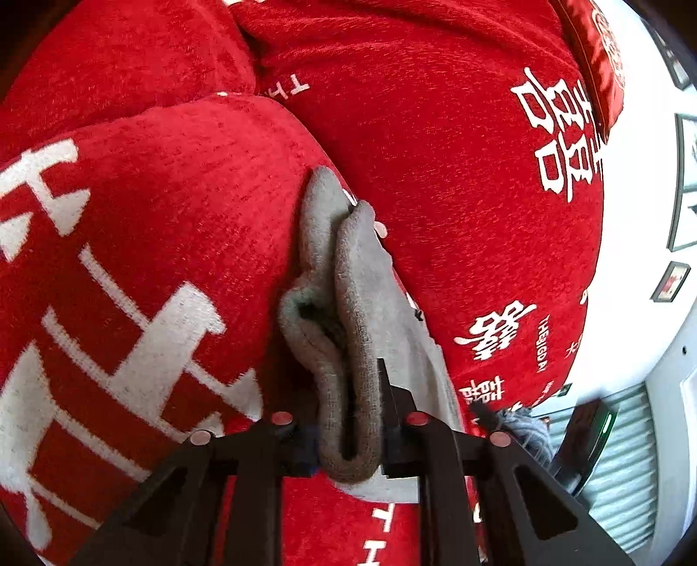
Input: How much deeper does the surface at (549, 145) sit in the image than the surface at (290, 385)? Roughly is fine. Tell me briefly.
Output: 17 centimeters more distance.
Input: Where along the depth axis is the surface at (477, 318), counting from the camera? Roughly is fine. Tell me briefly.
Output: Approximately 50 centimeters.
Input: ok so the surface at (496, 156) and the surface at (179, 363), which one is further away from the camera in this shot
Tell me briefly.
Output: the surface at (496, 156)
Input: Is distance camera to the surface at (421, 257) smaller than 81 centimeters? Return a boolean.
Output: true
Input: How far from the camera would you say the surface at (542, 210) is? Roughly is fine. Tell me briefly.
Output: Somewhere near 37 centimeters.
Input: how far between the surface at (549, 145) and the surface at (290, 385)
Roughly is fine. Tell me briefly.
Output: 48 centimeters
